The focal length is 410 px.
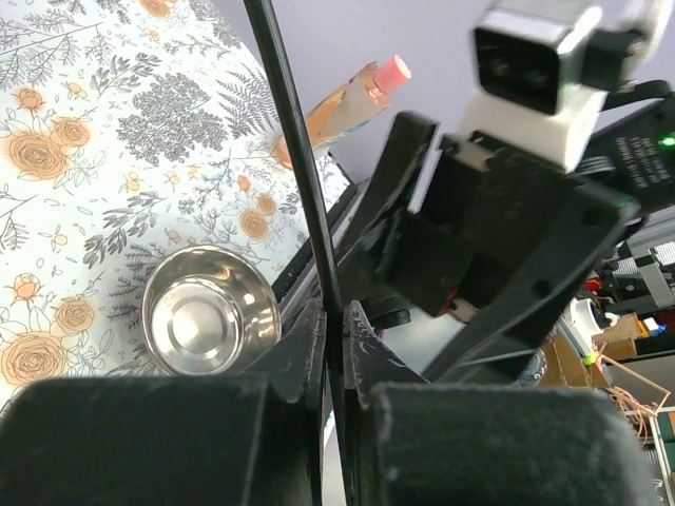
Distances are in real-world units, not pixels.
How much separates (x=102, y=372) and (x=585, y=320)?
1.338 metres

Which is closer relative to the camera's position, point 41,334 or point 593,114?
point 593,114

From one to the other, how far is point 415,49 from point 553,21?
19.37 inches

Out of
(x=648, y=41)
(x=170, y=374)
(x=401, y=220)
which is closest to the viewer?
(x=648, y=41)

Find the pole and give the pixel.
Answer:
(295,158)

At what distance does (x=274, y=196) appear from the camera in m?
0.540

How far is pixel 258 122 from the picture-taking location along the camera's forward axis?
22.44 inches

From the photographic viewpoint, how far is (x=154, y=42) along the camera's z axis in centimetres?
48.3

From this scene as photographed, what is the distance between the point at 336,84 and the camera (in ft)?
2.168

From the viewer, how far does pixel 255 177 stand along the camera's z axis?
52.6 cm

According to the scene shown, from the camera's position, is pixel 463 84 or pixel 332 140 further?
pixel 463 84

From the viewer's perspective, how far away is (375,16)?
0.585 metres

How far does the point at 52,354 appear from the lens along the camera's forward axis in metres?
0.301

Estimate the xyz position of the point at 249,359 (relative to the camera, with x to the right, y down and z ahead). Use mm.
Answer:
(-20, 23, 90)

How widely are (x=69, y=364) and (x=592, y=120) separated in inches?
14.51

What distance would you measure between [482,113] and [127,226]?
32.4 cm

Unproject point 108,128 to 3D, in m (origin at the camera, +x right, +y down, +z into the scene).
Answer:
(-0.227, -0.127, 0.400)

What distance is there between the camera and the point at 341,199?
65.4 cm
